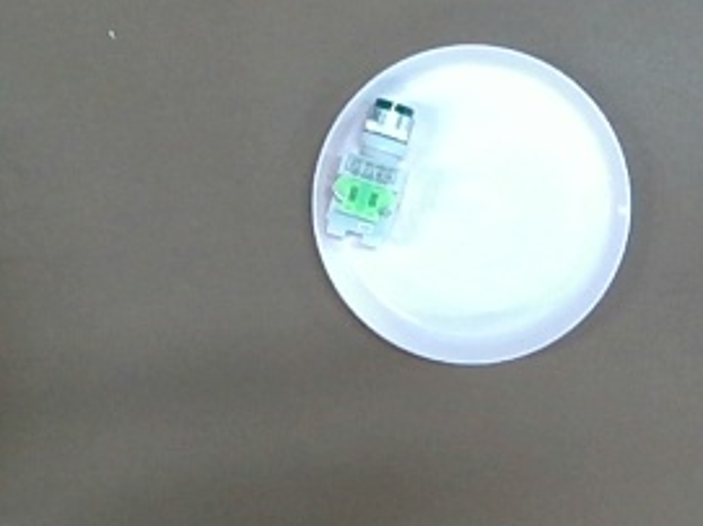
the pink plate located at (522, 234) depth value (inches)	23
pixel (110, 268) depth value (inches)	25
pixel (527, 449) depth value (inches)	24
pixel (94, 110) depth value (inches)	25
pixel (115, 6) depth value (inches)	24
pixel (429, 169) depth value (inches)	23
